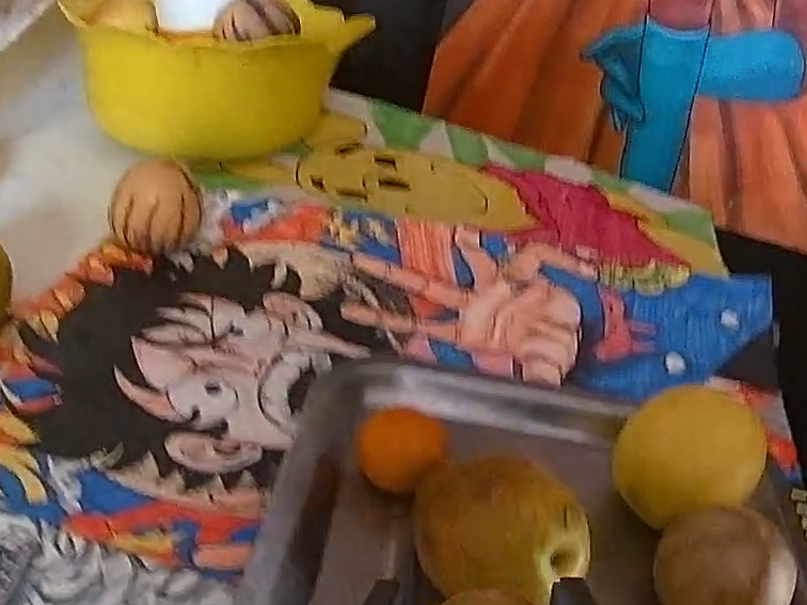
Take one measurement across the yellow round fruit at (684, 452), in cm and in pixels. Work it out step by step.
Real span ≈ 6.1 cm
Endpoints: (614, 474), (764, 429)
Span in the image = √((764 − 614)² + (474 − 429)²) = 157 px
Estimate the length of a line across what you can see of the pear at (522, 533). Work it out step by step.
Real span ≈ 5.4 cm
Endpoints: (414, 514), (590, 545)
Span in the image = √((590 − 414)² + (545 − 514)²) = 179 px
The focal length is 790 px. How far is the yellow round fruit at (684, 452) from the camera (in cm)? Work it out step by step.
Distance from the camera = focal length × real span ÷ span in the image = 790 × 6.1 ÷ 157 = 30.7 cm
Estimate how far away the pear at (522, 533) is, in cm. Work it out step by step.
Distance from the camera = focal length × real span ÷ span in the image = 790 × 5.4 ÷ 179 = 23.8 cm
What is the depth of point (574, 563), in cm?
23.2
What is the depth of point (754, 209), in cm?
89.2
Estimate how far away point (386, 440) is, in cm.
28.5
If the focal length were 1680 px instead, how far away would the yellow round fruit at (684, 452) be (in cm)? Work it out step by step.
Distance from the camera = focal length × real span ÷ span in the image = 1680 × 6.1 ÷ 157 = 65.3 cm
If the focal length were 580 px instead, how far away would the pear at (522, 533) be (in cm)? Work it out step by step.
Distance from the camera = focal length × real span ÷ span in the image = 580 × 5.4 ÷ 179 = 17.5 cm
